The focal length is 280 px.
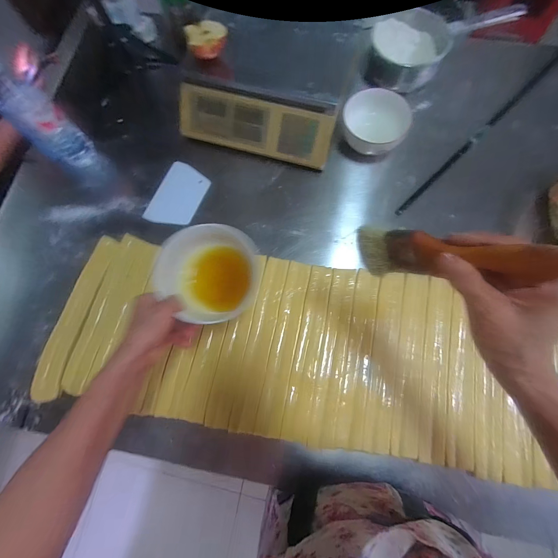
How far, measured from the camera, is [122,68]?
0.646 meters

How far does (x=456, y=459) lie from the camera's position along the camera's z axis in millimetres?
453

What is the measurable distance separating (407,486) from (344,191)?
0.561m

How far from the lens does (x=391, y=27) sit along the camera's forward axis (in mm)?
640

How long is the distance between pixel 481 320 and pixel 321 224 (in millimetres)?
412

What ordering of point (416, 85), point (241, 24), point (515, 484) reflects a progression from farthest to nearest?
point (416, 85), point (241, 24), point (515, 484)

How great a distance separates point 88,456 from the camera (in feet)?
0.908

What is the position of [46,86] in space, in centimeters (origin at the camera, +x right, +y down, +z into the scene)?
(-61.8, -51.3, 73.8)

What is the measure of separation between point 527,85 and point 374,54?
0.400 meters

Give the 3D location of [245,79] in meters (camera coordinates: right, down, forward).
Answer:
(-0.070, -0.410, 0.570)

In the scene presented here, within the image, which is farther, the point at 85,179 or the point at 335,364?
the point at 85,179

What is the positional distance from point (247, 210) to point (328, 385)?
0.391 meters

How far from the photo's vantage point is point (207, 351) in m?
0.518

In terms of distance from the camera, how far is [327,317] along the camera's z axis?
1.727 ft

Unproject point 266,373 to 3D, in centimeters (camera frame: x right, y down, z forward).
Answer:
(-2.4, 17.3, 50.4)

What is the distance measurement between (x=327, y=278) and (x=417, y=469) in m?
0.351

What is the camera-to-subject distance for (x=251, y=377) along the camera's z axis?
0.503 metres

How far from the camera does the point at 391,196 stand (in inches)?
23.42

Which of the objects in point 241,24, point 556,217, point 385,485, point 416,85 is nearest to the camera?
point 385,485

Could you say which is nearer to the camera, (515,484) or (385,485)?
(385,485)

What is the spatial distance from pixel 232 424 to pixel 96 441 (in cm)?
23.9

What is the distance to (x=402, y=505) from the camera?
1.187 feet

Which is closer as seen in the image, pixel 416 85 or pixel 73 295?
pixel 73 295
